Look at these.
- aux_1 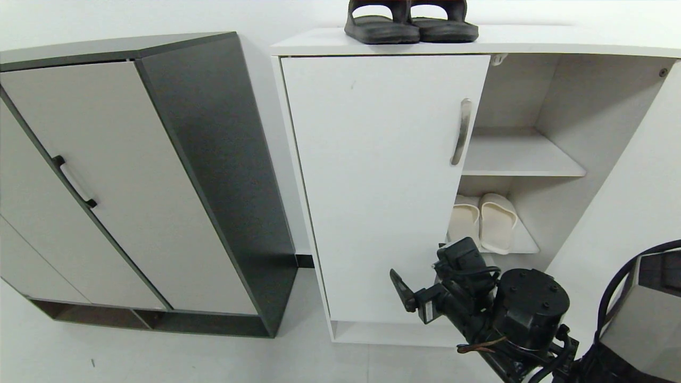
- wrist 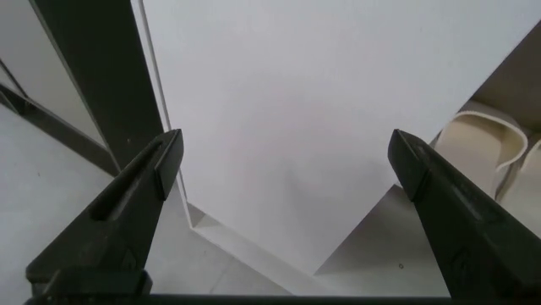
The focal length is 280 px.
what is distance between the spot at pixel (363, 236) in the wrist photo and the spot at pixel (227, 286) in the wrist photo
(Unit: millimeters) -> 301 mm.
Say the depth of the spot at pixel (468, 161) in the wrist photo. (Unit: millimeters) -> 333 mm.
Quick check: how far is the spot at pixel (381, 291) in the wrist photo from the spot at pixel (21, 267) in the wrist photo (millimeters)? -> 687 mm.
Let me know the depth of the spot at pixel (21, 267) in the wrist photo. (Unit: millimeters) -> 551 mm.
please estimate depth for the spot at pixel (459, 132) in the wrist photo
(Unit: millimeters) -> 353 mm.
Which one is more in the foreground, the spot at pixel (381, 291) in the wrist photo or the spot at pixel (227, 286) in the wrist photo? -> The spot at pixel (381, 291) in the wrist photo.
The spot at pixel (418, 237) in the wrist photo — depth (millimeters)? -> 499 mm.
